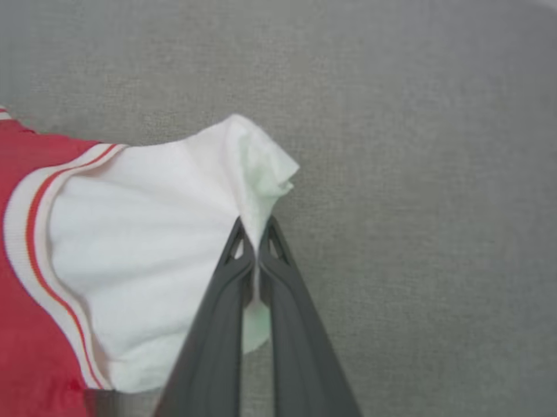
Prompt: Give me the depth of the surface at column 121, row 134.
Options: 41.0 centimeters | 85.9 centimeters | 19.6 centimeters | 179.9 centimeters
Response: 19.6 centimeters

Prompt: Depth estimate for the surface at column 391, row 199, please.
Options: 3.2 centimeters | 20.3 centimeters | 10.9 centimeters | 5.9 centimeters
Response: 20.3 centimeters

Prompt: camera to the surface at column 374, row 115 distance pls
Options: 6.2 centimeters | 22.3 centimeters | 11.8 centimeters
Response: 22.3 centimeters

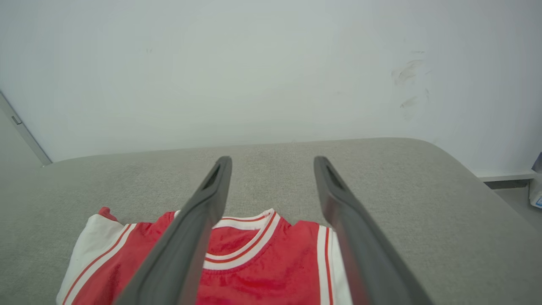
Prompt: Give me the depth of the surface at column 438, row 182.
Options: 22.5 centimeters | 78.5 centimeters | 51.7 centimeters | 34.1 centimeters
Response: 34.1 centimeters

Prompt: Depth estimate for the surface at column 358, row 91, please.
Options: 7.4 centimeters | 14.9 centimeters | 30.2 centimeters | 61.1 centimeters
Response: 61.1 centimeters

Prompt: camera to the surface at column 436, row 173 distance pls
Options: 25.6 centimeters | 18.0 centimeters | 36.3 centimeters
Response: 36.3 centimeters

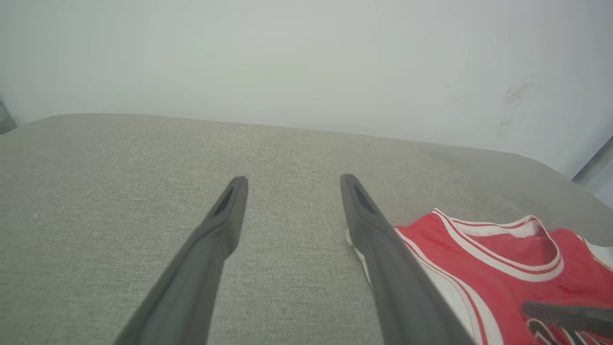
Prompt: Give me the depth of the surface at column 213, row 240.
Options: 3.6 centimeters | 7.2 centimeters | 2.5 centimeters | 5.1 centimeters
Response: 7.2 centimeters

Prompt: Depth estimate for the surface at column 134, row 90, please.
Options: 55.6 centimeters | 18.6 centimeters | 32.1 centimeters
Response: 55.6 centimeters

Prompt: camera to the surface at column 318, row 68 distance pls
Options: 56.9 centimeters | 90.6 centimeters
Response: 56.9 centimeters

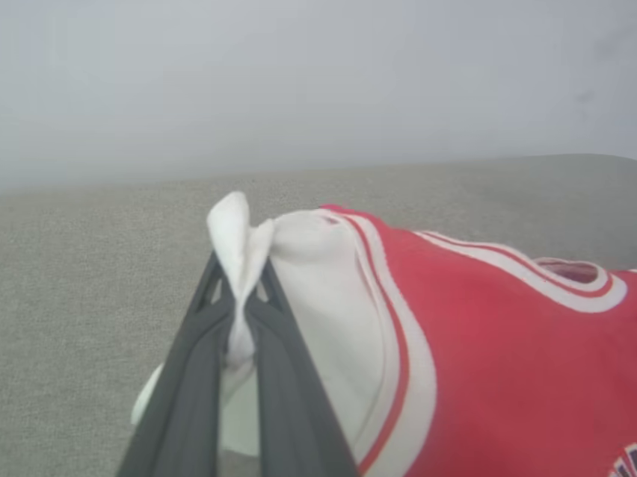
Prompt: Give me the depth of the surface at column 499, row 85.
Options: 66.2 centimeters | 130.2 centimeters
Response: 66.2 centimeters

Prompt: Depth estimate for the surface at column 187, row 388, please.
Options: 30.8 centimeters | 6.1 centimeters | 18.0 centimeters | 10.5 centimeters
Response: 6.1 centimeters

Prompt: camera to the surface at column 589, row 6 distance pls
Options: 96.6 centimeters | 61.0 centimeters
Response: 61.0 centimeters

